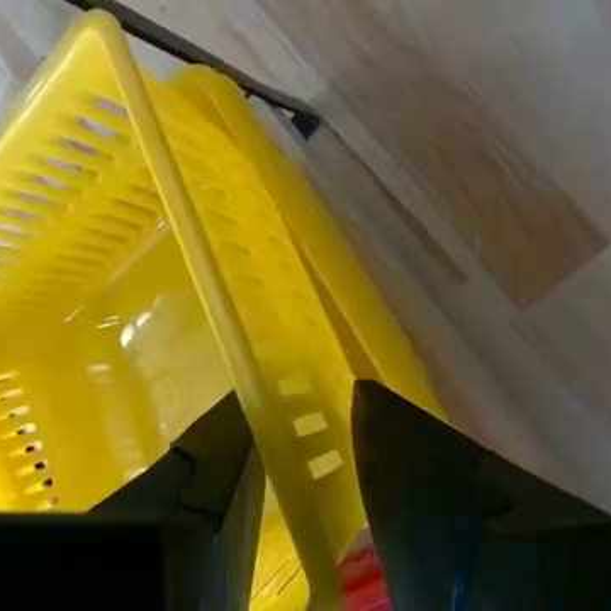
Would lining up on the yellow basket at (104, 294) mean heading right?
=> no
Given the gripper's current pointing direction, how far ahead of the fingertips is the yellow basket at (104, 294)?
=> 0.125 metres forward.
